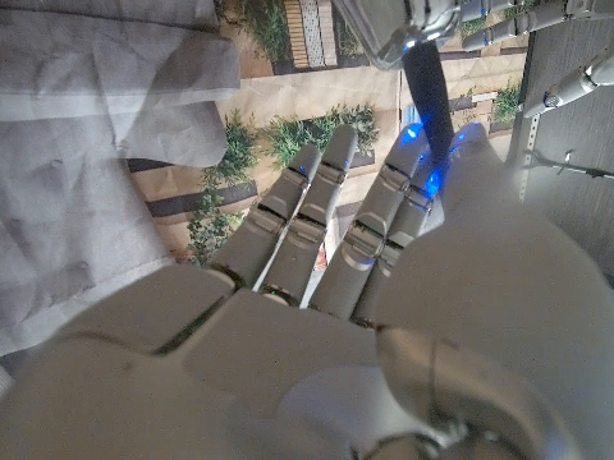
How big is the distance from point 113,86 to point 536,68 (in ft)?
6.272

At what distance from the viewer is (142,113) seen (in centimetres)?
50.0

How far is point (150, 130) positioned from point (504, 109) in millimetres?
868

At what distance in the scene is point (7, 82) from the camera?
16.62 inches

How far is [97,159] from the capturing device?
0.493 m

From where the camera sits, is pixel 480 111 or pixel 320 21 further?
pixel 480 111

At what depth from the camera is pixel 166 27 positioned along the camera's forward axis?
465 mm

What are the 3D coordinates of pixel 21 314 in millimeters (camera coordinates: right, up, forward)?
(-439, -124, 506)

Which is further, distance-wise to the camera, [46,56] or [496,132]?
[496,132]

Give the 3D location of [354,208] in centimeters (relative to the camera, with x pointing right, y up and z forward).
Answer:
(11.6, 4.5, 66.1)

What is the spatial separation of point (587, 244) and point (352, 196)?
1.778 meters

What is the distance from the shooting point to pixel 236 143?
52.3 cm

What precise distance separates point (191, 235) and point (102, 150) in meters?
0.175

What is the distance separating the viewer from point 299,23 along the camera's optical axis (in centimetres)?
50.2

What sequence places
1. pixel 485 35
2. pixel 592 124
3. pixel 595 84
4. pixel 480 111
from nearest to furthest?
pixel 595 84
pixel 485 35
pixel 480 111
pixel 592 124

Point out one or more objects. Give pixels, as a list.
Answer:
- dark handle (426, 93)

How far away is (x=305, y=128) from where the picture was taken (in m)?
0.564

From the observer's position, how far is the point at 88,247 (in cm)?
52.6
